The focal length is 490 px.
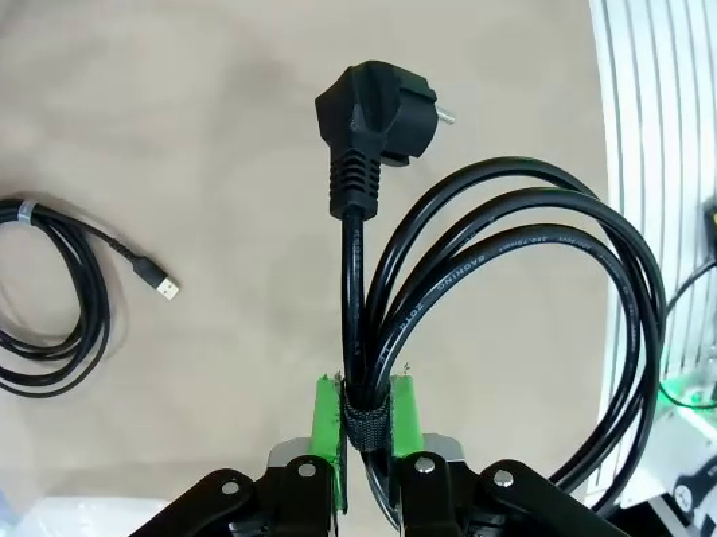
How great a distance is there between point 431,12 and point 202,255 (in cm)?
21.4

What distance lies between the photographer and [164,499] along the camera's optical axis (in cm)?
38.0

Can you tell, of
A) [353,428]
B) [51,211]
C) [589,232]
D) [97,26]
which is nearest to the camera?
[353,428]

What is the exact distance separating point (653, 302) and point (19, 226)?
1.257 feet

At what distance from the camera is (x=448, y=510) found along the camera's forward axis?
0.088m

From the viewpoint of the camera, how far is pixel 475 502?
3.86 inches

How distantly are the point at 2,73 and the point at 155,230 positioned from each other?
0.168 metres

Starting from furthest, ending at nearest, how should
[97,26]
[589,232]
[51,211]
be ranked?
[589,232]
[51,211]
[97,26]

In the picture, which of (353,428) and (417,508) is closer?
(417,508)

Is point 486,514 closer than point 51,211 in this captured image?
Yes

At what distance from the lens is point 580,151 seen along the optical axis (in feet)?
1.005

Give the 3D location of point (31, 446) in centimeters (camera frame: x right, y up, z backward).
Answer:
(-30.1, -16.0, -35.6)

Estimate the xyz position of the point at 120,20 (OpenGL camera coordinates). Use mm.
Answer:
(-152, 158, -258)

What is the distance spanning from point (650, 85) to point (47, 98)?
0.554m

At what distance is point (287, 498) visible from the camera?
93 mm

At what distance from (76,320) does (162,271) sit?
8.7cm

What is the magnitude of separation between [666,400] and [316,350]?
509 mm

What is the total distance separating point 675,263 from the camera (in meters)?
0.506

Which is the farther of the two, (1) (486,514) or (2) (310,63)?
(2) (310,63)

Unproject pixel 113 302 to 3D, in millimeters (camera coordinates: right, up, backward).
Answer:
(-175, -23, -318)

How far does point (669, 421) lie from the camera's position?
0.552m

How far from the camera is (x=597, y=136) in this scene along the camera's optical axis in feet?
0.996

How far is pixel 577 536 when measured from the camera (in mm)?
79
